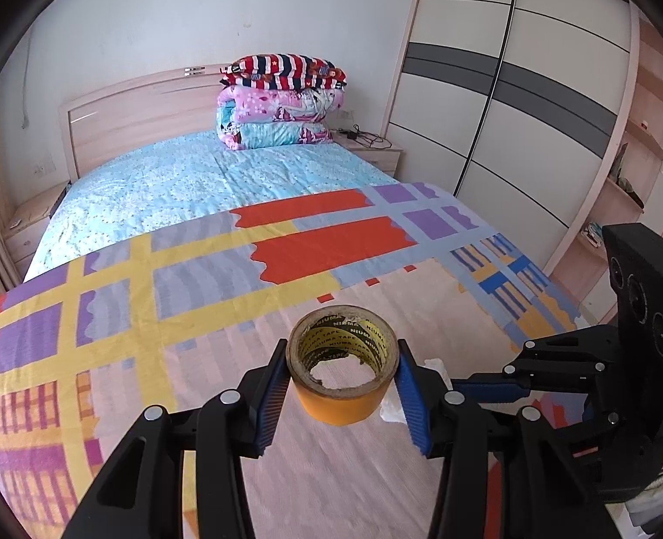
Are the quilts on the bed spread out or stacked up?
Stacked in a pile
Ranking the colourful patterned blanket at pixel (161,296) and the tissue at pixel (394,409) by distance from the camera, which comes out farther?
the colourful patterned blanket
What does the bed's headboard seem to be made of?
It seems to be made of pale wood or a wood-look board.
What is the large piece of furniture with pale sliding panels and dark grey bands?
A wardrobe
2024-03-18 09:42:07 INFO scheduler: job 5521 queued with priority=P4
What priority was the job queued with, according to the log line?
The job was queued with priority P4.
